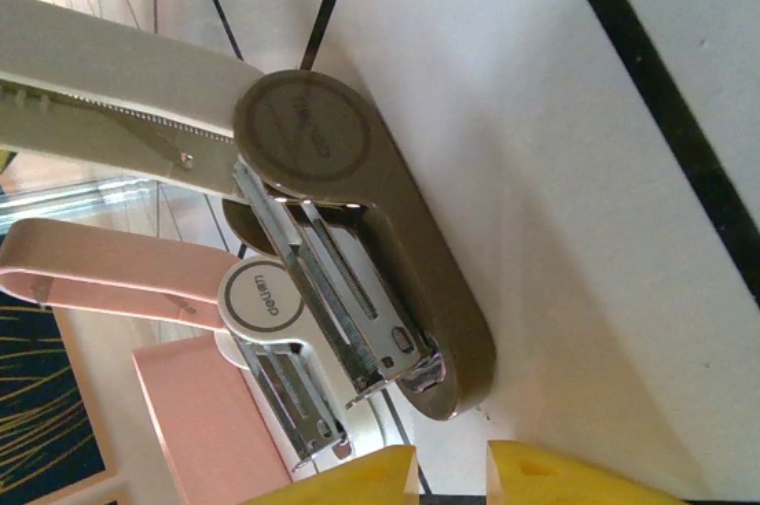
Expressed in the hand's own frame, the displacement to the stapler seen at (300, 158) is 1 inch to the left, 2 inches up and 1 inch forward.
